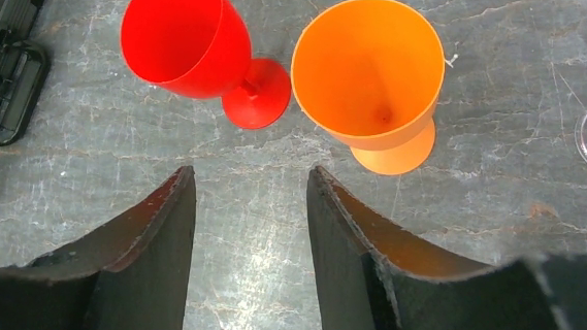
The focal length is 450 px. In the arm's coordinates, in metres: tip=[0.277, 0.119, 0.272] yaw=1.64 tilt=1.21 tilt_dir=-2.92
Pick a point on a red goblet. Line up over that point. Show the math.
Red goblet: at (186, 45)
Spot straight below the gripper: (365, 225)
Offset right in the picture: about -0.117 m
Offset up in the picture: about 0.136 m
Picture right, in the arm's axes = (cos(yaw), sin(yaw)) = (cos(1.64), sin(1.64)) = (-0.069, 0.998)
Picture up, in the arm's axes = (-sin(yaw), cos(yaw)) = (-0.998, -0.069)
Move = offset right * picture right + offset up * picture up = -0.117 * (-0.069, 0.998) + 0.136 * (-0.998, -0.069) = (-0.128, -0.126) m
Goal = tip + move = (0.277, 0.119) + (-0.128, -0.126) = (0.149, -0.007) m
Distance to move = sqrt((-0.128)^2 + (-0.126)^2) = 0.180 m
Lined up before moving (within 0.02 m)? 0.180 >= 0.02, so no
